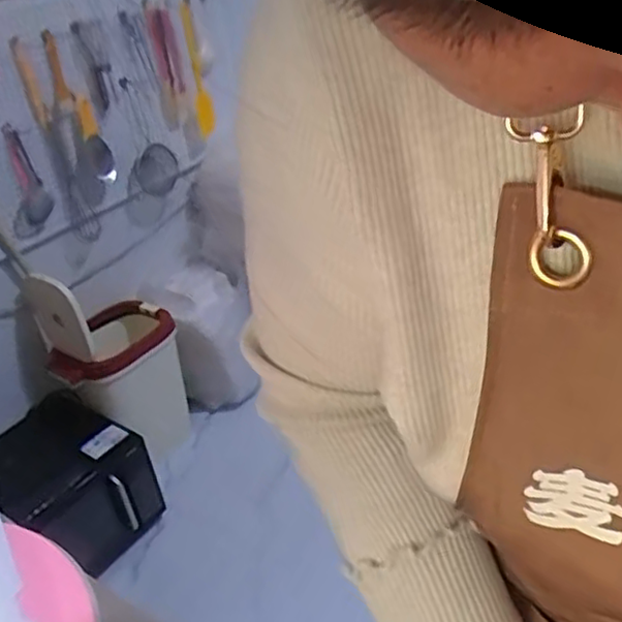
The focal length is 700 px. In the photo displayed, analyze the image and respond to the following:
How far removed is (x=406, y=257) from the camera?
263 millimetres

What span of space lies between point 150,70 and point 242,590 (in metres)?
1.186

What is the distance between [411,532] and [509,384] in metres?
0.167

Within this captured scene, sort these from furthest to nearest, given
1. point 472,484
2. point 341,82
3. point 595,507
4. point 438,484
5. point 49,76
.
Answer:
point 49,76, point 438,484, point 472,484, point 595,507, point 341,82

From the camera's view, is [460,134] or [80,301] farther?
[80,301]

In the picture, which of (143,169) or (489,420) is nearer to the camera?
(489,420)

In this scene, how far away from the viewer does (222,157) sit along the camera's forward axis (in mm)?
1854

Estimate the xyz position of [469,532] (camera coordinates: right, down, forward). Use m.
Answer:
(0.092, 0.129, 0.410)

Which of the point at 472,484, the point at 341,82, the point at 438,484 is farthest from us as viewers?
the point at 438,484

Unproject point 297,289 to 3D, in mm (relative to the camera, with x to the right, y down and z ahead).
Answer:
(-7, -10, 343)

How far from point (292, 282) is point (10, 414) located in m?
1.351

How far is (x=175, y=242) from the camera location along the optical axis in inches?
70.89

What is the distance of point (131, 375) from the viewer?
156.4 cm

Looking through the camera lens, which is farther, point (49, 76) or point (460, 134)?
point (49, 76)

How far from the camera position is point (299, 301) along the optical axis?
1.140 ft

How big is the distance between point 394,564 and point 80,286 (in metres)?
1.300

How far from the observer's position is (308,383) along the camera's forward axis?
403mm

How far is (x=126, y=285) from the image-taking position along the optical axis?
5.503 ft

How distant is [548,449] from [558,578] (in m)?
0.072

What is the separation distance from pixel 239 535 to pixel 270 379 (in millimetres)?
1152

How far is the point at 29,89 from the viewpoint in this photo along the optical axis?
1442 millimetres

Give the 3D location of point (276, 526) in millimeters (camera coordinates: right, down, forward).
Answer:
(-72, 446, 1464)

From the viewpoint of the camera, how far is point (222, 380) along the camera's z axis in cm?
185.1
